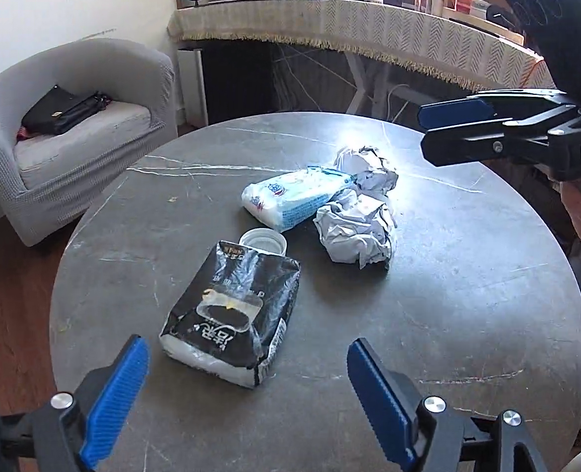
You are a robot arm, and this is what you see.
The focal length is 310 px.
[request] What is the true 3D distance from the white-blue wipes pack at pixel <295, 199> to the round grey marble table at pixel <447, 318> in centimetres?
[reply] 12.8
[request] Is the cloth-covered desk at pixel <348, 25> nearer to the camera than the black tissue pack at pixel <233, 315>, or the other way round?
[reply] black tissue pack
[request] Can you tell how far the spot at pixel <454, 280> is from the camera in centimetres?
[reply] 20.0
